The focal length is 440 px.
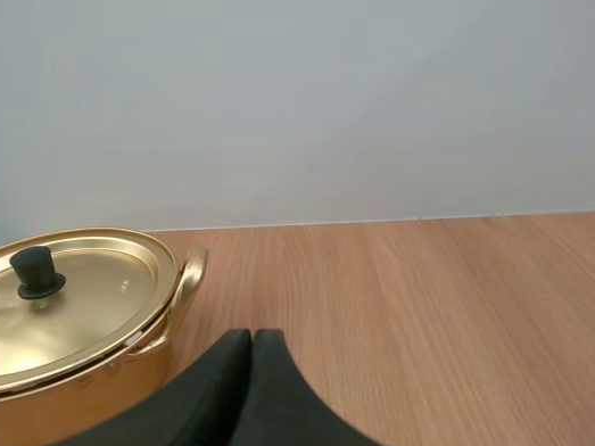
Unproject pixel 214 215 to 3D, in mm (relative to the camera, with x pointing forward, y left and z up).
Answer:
(501, 93, 8)

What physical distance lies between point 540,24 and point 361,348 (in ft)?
1.116

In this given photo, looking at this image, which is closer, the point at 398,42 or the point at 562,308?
the point at 562,308

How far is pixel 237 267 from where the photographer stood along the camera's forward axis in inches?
16.94

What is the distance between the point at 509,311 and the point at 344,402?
163 mm

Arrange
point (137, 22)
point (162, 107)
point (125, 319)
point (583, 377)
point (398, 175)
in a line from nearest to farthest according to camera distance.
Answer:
1. point (125, 319)
2. point (583, 377)
3. point (137, 22)
4. point (162, 107)
5. point (398, 175)

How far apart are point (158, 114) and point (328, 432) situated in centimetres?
43.1

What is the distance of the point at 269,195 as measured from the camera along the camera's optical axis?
48.8 cm

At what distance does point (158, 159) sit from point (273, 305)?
0.208 meters

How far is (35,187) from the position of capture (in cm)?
48.5

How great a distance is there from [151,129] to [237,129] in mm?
87

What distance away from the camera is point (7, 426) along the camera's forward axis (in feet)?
0.748

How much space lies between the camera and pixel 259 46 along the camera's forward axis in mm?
415

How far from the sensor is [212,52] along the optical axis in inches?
16.44

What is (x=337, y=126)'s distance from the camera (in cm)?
45.2

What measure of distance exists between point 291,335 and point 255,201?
192mm

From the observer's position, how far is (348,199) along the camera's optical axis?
0.491 metres

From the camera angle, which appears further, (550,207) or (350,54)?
(550,207)

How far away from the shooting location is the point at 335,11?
0.402m

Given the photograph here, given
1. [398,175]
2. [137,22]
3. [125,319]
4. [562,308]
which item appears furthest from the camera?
[398,175]

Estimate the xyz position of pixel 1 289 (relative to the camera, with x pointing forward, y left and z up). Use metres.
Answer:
(0.286, 0.192, -0.043)

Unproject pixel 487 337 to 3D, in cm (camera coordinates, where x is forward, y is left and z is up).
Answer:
(32.5, -14.2, -8.5)

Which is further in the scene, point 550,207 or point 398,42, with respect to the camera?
point 550,207
